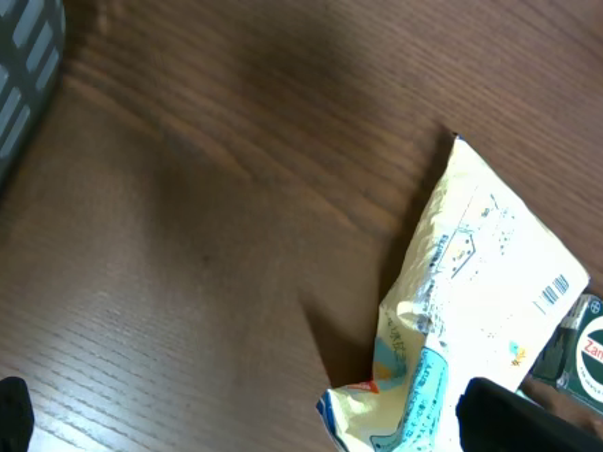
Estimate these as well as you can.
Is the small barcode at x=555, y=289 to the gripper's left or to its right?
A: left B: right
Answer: B
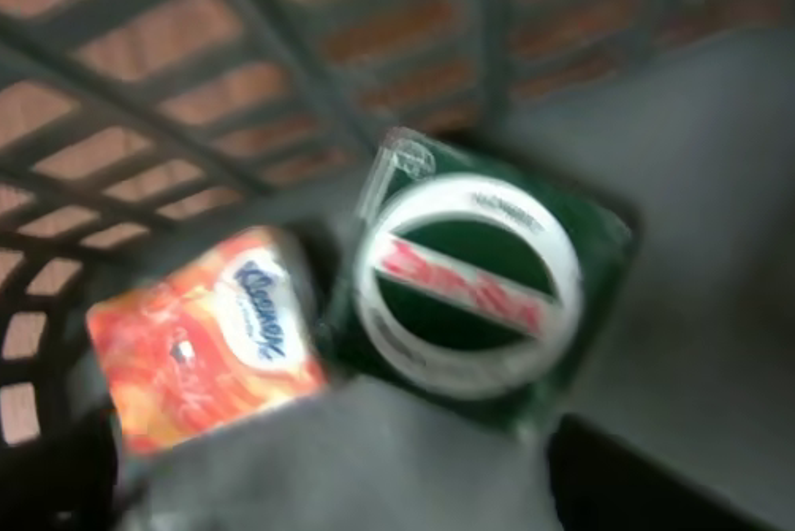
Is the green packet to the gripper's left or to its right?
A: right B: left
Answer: A
